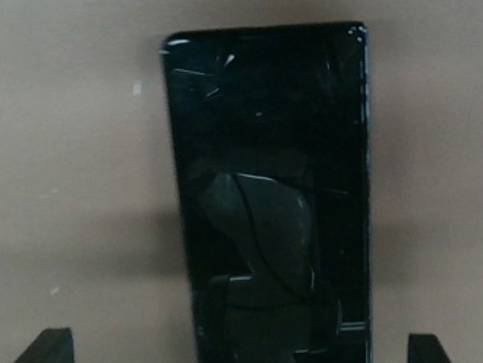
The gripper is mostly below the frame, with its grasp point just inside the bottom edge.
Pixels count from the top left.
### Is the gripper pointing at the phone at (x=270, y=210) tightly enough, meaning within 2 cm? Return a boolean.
False

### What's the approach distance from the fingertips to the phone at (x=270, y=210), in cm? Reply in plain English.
Looking down the gripper's axis, the fingertips are behind the phone at (x=270, y=210) by 3.6 cm.

